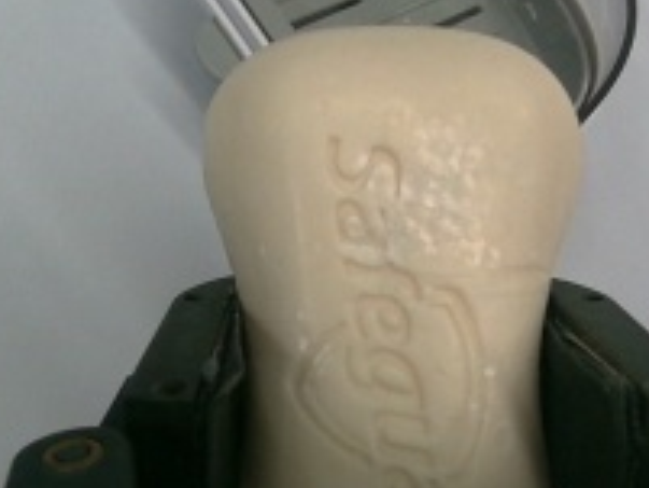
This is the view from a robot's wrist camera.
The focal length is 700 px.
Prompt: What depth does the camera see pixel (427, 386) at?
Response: 79 mm.

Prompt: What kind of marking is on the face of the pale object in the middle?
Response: Engraved lettering and curved lines

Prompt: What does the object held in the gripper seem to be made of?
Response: It seems to be made of solid soap.

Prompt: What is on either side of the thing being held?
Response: A dark gripper jaw is on each side of it.

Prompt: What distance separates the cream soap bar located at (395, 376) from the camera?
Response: 79 mm.

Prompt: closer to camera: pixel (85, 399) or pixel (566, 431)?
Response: Pixel (566, 431).

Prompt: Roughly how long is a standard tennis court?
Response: A standard tennis court is about 23.8 metres (78 feet) long.

